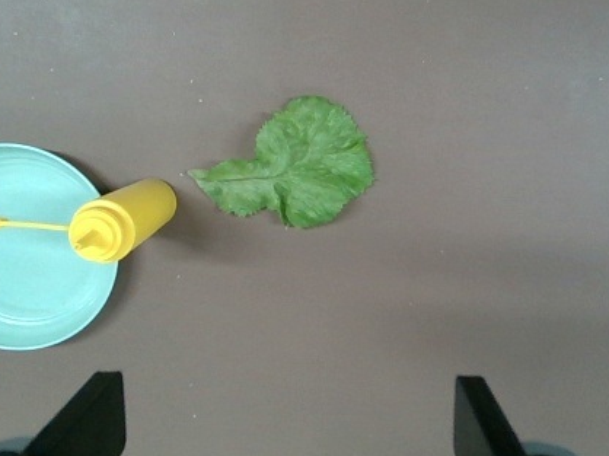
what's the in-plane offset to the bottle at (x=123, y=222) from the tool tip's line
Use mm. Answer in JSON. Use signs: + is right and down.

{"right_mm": -143, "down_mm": 0}

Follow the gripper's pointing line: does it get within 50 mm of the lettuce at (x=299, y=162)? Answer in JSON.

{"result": true}

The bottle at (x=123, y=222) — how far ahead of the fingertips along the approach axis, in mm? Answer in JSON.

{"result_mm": 263}

